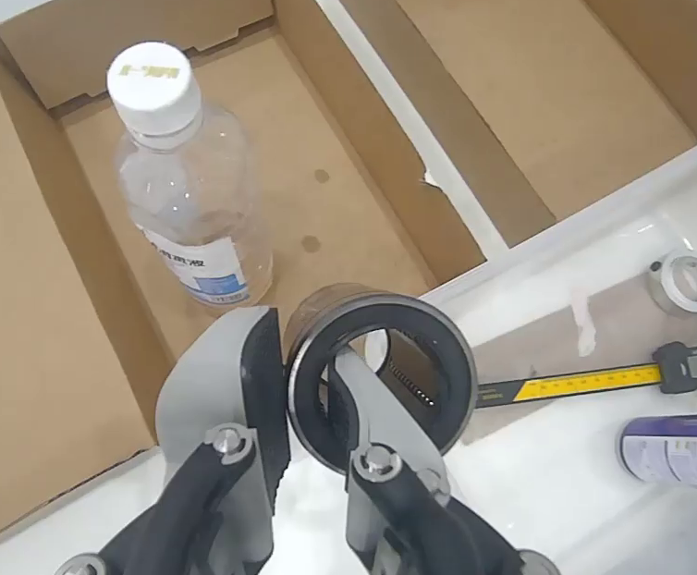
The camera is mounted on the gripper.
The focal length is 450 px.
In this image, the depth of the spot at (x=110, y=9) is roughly 327 mm.
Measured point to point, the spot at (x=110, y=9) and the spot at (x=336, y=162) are 201 mm apart.
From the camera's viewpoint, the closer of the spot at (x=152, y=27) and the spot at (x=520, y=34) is the spot at (x=152, y=27).
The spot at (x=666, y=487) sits 303 mm from the camera.
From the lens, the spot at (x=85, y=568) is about 65 mm away.
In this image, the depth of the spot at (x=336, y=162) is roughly 361 mm.
